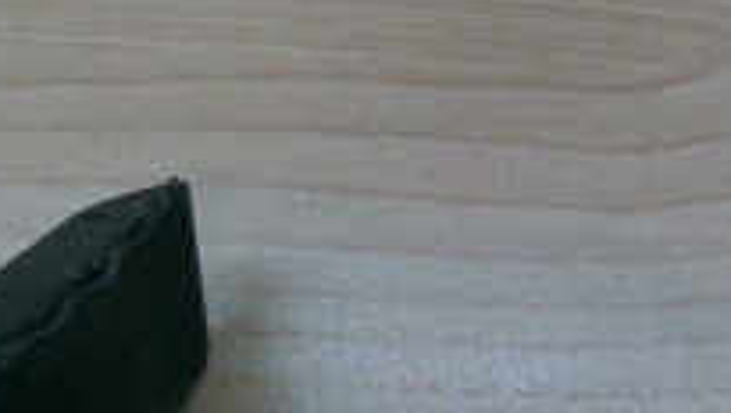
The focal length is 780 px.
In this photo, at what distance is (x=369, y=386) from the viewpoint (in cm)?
9.9

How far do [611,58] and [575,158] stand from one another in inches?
0.70

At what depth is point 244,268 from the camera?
0.351 feet

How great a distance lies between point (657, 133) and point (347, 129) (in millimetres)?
44

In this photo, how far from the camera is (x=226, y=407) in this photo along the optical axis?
0.10m

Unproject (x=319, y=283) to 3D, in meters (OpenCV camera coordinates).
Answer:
(-0.006, 0.010, 0.105)

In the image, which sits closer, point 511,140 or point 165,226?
point 165,226

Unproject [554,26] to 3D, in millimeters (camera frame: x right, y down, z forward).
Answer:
(29, -27, 114)

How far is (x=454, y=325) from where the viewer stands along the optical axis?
3.91 inches

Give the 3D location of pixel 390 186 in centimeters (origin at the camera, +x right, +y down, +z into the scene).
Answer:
(0.4, -0.3, 10.8)

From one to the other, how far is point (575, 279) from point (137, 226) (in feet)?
0.17

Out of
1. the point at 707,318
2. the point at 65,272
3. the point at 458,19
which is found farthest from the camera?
the point at 458,19

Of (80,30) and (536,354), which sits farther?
(80,30)

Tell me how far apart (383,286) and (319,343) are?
1.1cm

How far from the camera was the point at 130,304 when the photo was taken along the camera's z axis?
3.00 inches

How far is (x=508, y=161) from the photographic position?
10.6cm

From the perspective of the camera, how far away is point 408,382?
0.10m

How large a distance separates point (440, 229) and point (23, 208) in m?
0.06

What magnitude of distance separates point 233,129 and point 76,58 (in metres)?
0.03

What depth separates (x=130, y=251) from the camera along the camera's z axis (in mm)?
76

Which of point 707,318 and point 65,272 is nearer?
point 65,272

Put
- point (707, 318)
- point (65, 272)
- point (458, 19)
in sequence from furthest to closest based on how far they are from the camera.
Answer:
point (458, 19), point (707, 318), point (65, 272)

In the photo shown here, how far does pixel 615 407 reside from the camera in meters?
0.09
